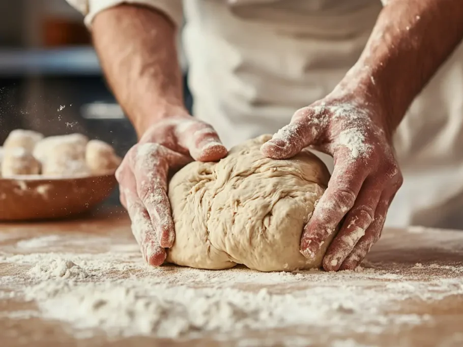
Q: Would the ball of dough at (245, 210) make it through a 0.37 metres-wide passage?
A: Yes.
